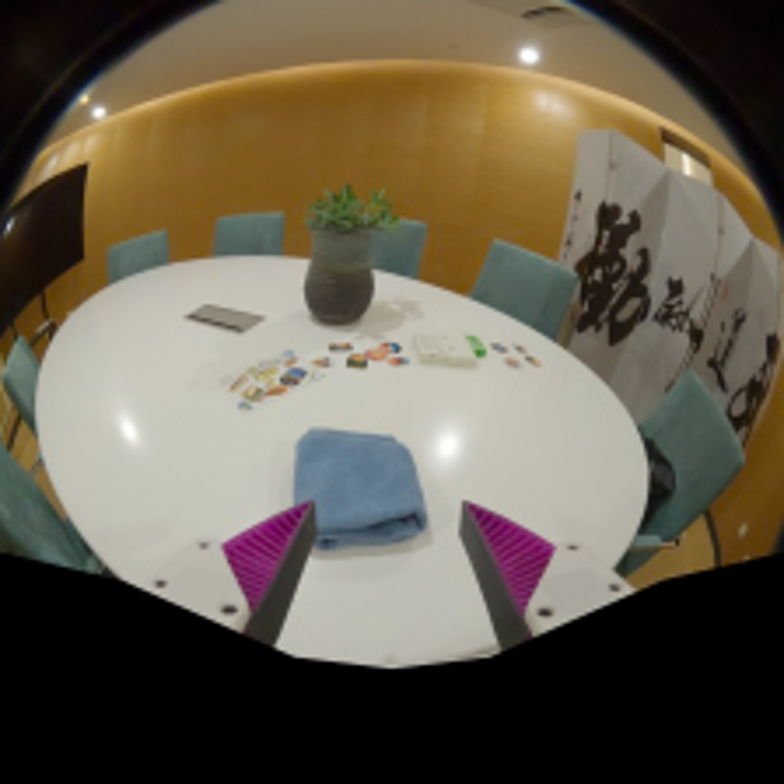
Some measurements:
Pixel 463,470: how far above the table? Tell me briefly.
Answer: Relative to the table, the height of pixel 463,470 is 0 mm.
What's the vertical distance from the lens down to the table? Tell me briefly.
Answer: The camera is 400 mm above the table.
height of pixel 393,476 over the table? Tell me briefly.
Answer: Pixel 393,476 is 53 mm above the table.
